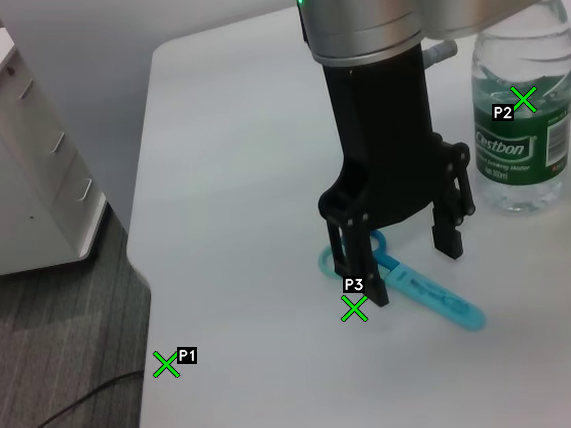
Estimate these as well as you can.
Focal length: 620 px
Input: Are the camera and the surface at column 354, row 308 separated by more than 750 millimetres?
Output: Nope.
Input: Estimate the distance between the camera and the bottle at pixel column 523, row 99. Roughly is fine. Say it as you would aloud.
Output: Three hundred sixty-eight millimetres.
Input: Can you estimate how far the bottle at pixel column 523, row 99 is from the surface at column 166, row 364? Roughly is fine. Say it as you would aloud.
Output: Two hundred seventy-five millimetres.
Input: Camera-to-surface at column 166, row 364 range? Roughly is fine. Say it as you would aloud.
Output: Four hundred two millimetres.
